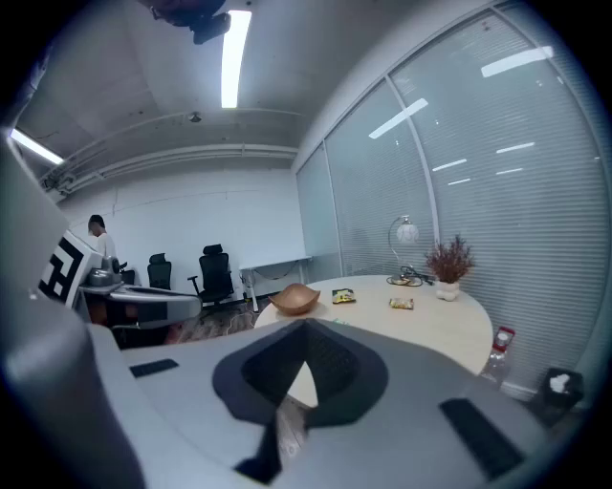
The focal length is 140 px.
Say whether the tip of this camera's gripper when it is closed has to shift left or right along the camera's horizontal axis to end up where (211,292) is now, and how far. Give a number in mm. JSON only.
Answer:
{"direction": "left", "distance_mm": 1444}

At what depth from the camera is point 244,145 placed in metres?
1.94

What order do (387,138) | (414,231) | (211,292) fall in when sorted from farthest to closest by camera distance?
1. (211,292)
2. (387,138)
3. (414,231)

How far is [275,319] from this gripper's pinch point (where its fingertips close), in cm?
53.7

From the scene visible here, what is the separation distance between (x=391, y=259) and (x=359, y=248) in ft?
1.25

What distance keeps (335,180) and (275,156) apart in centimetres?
143.9

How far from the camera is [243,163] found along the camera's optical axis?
7.961 feet

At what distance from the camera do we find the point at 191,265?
206.3cm

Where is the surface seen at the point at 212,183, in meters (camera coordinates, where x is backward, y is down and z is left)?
(-2.228, -1.128, 1.727)

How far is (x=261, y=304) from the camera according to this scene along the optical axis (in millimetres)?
2327

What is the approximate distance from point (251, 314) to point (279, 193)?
217.4 centimetres

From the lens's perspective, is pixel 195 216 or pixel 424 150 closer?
pixel 424 150

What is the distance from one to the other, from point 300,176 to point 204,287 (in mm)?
2482

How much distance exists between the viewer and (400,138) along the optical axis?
807mm

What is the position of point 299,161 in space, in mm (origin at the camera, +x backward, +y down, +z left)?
(-2328, -1479, 147)

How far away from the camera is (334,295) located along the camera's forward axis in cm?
73.6

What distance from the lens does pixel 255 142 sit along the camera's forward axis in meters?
2.32

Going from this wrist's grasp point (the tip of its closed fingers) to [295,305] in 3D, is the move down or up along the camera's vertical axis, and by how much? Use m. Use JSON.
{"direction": "down", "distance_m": 0.235}

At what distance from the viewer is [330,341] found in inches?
3.06

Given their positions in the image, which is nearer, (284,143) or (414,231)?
(414,231)

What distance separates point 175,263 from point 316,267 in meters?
2.43

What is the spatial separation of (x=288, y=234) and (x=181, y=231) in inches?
75.56

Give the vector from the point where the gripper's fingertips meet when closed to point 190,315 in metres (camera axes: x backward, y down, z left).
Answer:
(-0.028, 0.030, 0.133)

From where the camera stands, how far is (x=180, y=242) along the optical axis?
6.578ft

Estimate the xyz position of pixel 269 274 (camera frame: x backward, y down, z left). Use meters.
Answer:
(-2.438, 0.498, 0.676)

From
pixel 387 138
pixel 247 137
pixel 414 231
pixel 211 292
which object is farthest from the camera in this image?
pixel 247 137

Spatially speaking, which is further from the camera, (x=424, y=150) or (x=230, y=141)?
(x=230, y=141)
